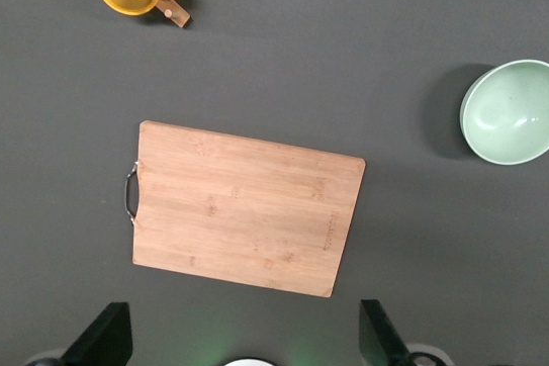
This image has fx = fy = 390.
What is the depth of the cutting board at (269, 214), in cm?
59.8
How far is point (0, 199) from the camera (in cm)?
62.6
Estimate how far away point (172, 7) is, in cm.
50.0
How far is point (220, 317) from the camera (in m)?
0.68
